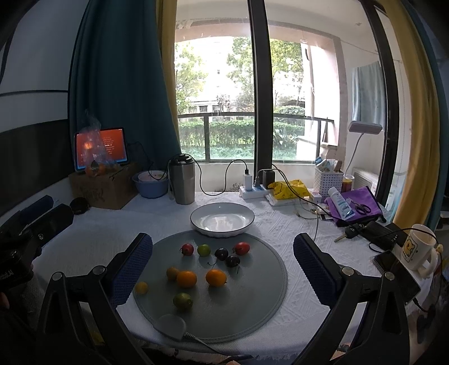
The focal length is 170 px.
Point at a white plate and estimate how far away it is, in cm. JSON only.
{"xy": [215, 219], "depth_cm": 50.2}
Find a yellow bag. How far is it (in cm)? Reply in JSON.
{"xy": [281, 191], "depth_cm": 56.8}
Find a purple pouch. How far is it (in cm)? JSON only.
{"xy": [362, 195], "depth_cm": 47.3}
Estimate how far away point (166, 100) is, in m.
0.542
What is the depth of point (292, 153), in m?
2.223
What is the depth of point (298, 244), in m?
0.098
